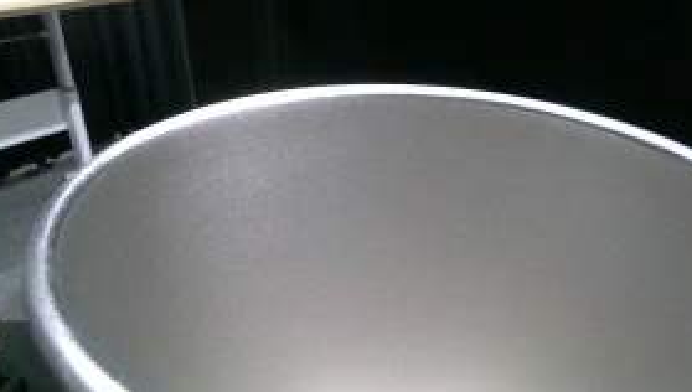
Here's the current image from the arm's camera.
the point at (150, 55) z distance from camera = 7.7 feet.
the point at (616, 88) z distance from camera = 3.7 feet.
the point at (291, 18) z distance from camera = 5.1 feet.
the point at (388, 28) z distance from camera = 4.6 feet.
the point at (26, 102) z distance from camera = 5.8 feet.
